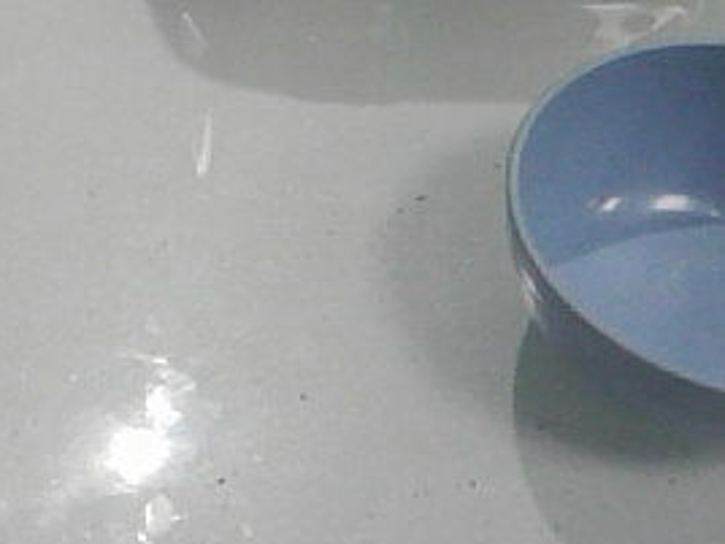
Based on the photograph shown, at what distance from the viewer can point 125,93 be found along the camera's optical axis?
46.7 centimetres

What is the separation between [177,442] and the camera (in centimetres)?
37.8

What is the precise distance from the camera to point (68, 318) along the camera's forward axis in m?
0.403

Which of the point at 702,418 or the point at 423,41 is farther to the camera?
the point at 423,41

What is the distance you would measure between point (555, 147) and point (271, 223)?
0.094 m

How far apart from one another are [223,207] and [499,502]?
13.6cm

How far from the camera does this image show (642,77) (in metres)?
0.421

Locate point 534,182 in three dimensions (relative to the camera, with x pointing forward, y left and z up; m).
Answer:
(0.403, -0.051, 0.026)

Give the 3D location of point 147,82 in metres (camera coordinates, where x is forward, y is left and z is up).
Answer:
(0.472, 0.077, 0.068)

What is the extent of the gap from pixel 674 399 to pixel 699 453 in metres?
0.050

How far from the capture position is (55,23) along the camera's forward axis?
488 mm

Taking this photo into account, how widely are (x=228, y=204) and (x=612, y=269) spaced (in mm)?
125

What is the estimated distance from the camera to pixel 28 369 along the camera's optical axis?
0.389m

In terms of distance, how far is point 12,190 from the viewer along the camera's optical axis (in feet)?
1.426

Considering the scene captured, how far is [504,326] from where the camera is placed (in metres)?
0.416

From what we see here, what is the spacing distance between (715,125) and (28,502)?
0.242 meters

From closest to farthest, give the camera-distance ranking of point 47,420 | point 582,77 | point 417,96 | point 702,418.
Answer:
point 702,418, point 47,420, point 582,77, point 417,96

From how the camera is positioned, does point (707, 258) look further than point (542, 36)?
No

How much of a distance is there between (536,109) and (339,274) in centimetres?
8.0

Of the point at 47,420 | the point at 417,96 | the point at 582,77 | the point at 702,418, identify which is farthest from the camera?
the point at 417,96

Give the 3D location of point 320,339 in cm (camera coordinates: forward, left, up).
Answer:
(40.6, 1.3, -2.1)

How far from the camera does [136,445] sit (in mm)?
376
